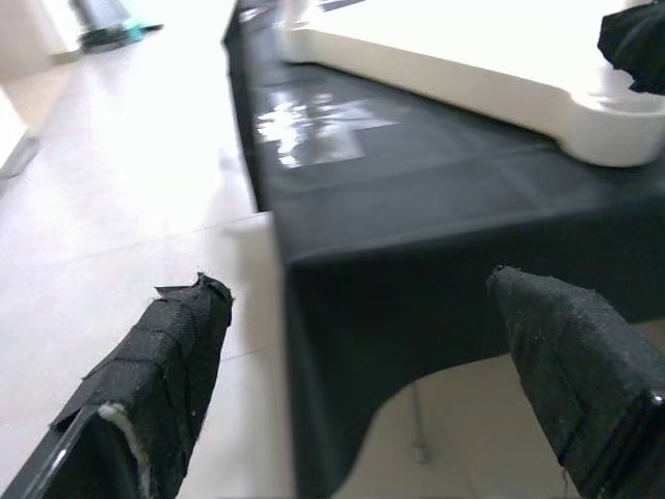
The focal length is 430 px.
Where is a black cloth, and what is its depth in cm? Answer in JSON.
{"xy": [592, 374], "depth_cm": 6.8}
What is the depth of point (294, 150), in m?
0.33
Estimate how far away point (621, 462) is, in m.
0.07
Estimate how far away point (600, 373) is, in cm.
6.7
